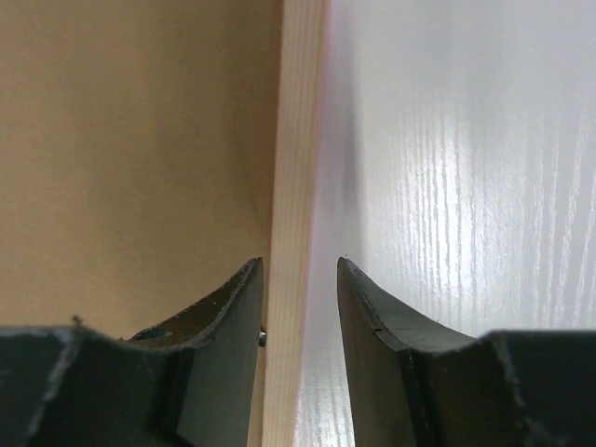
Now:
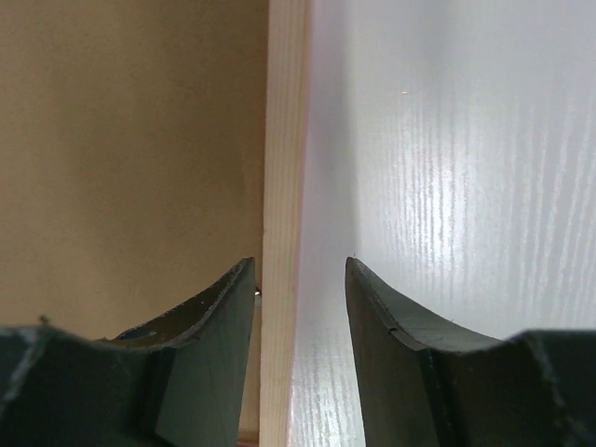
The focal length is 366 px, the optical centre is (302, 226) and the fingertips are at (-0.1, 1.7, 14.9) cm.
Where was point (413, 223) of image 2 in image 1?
[417, 247]
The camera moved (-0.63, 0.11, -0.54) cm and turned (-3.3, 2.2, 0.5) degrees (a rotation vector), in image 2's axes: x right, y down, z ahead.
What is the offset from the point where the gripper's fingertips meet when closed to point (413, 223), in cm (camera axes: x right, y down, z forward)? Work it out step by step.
Same point in image 1: (417, 247)
Lens distortion: small
Corrected for the turn = (417, 247) rotated by (3.3, -2.2, -0.5) degrees = (402, 225)
Disparity in x = 402 − 413 = -11 px
Pixels from centre = 402 − 302 = 100 px
Depth = (focal length × move right − pixels from centre × move ahead) / disparity = (366 × (-0.63) − 100 × (-0.54)) / (-11) = (-230.58 − (-54)) / (-11) = -176.58 / (-11) = 16.1 cm
Right of the camera = (x − centre x) × depth / focal length = (413 − 302) × 16.1 / 366 = 4.9 cm
Down from the camera = (y − centre y) × depth / focal length = (223 − 226) × 16.1 / 366 = -0.1 cm
Offset = (right, down, depth) − fingertips = (4.9, -0.1, 16.1) − (-0.1, 1.7, 14.9) = (5.0, -1.8, 1.2) cm
Would the fingertips close on that exact spot? no
